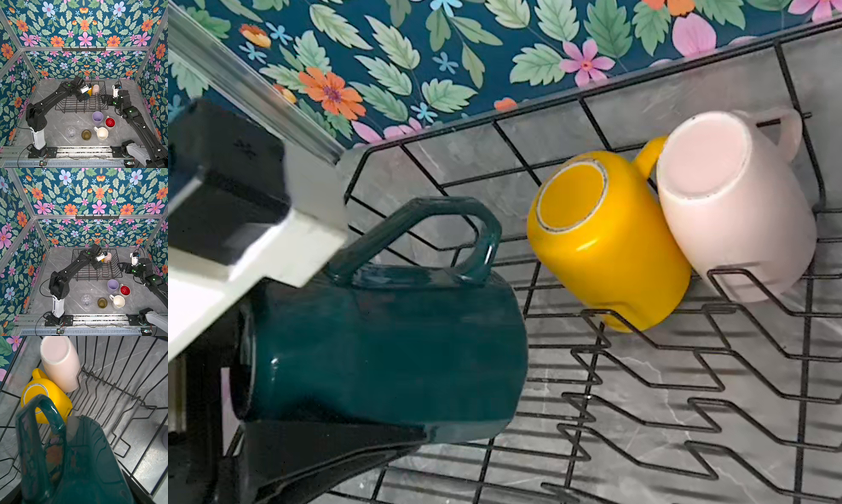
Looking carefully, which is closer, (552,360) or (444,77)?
(552,360)

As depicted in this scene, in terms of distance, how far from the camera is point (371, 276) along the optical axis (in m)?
0.26

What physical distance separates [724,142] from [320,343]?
0.690 ft

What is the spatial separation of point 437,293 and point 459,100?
1.710 ft

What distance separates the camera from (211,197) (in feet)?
0.55

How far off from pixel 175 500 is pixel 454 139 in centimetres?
55.9

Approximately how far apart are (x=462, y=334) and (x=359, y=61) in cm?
57.7

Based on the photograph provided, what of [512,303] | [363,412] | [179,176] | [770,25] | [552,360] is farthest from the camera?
[770,25]

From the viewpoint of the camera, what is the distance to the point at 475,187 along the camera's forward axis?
65.0cm

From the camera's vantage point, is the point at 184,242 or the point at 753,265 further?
the point at 753,265

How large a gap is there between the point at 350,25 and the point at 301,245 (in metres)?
0.59

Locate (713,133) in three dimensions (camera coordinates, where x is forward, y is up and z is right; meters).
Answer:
(0.293, 0.058, 0.112)

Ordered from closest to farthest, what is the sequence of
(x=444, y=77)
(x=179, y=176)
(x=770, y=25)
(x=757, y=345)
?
(x=179, y=176) < (x=757, y=345) < (x=770, y=25) < (x=444, y=77)

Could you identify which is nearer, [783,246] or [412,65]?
[783,246]

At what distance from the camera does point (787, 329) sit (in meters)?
0.35

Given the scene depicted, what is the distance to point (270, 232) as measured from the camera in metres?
0.18

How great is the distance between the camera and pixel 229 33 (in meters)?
0.80

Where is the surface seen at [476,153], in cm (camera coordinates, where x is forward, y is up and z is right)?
(68.3, 10.4, -2.5)

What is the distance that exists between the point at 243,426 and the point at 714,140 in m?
0.24

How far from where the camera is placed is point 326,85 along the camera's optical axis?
82.3 centimetres

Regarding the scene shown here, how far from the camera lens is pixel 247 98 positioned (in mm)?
867

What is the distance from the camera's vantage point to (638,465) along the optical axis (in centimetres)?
35.7

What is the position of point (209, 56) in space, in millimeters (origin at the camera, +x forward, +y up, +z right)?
(830, 232, -370)
